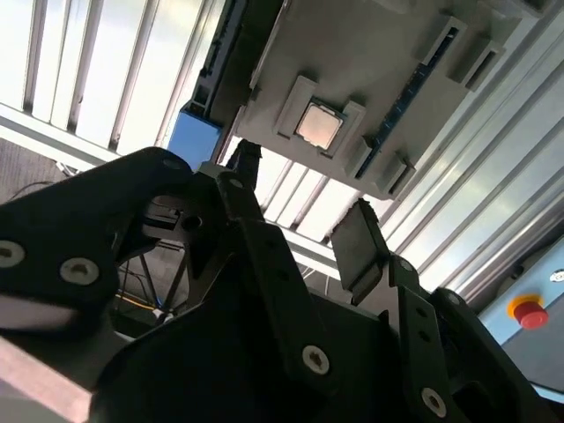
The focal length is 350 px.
Prompt: Give me the range from the camera to the spot at (211,300). In centimeters, please.
Response: 7.5cm

Prompt: what depth is the spot at (243,376) at
In centimeters, please.
Response: 6.4cm

Prompt: How distant is the spot at (211,300) from the spot at (413,22)? In centimeters, please.
Response: 27.8cm

